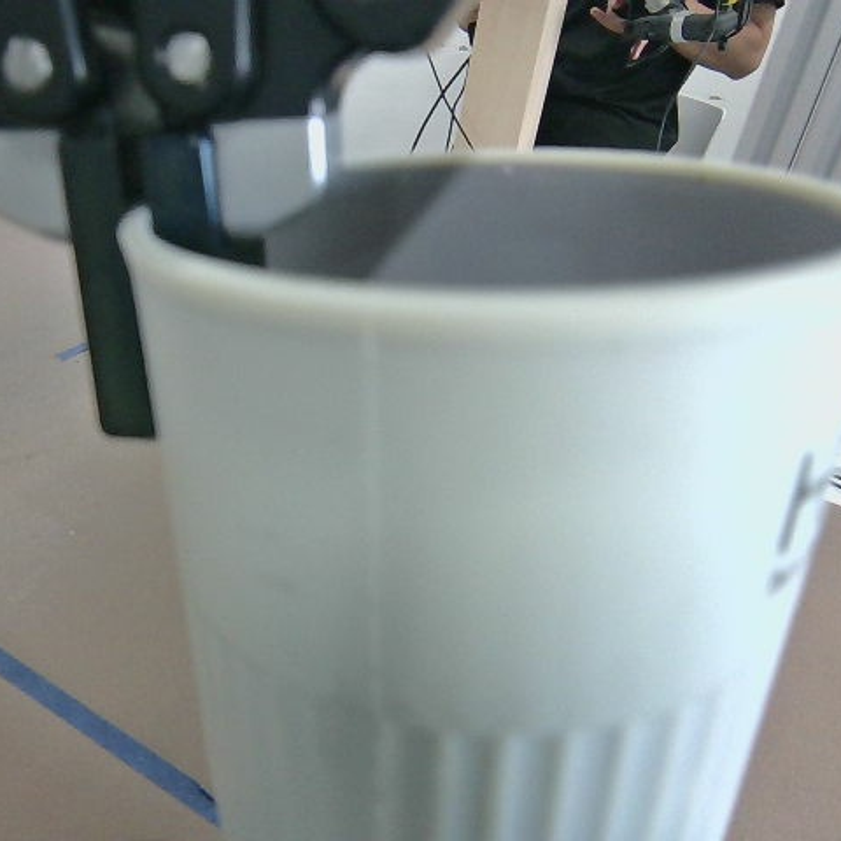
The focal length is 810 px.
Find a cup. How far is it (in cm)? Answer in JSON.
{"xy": [498, 445], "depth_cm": 9.3}
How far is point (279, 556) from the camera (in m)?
0.107
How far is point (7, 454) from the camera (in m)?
0.480
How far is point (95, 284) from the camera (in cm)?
11.7
